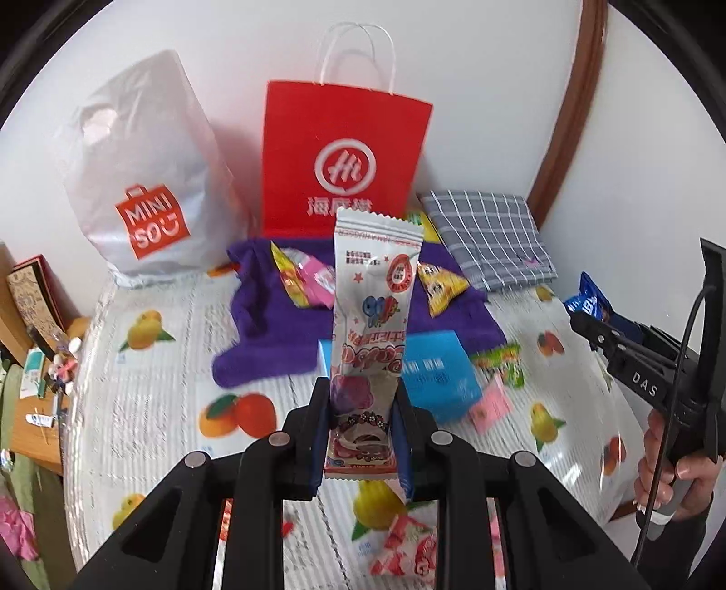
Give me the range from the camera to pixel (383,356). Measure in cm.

9.5 centimetres.

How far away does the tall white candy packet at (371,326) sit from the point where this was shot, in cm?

9.1 centimetres.

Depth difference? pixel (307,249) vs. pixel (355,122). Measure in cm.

12.3 centimetres.

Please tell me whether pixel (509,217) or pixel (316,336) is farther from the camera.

Pixel (509,217).

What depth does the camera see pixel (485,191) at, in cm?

57.9 centimetres.

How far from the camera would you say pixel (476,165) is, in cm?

52.2 centimetres.

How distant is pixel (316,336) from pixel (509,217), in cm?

53.1 centimetres.

